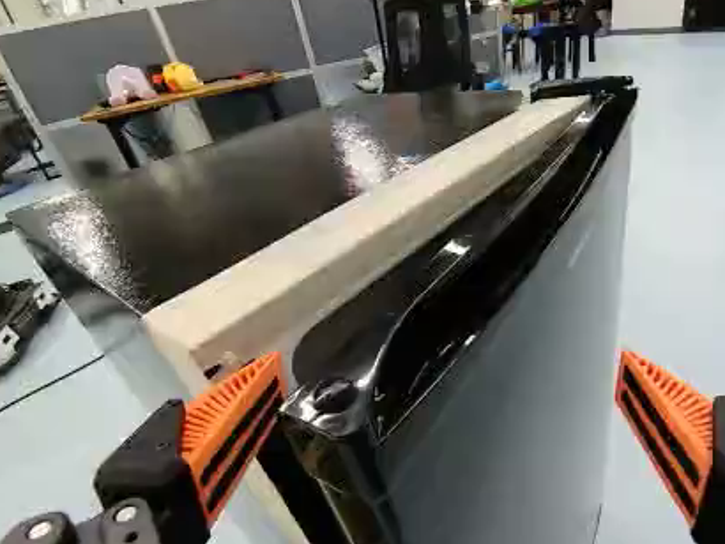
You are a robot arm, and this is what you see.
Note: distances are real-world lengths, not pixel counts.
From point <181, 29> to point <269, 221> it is 2.8 meters.
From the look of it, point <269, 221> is 0.3 meters from the camera.
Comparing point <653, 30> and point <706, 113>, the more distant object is point <653, 30>.
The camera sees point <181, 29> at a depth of 2.6 meters.
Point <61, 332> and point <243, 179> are 2.0 meters apart.
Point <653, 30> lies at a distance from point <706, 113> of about 4.6 meters.
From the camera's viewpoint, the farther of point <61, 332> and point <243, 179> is point <61, 332>.
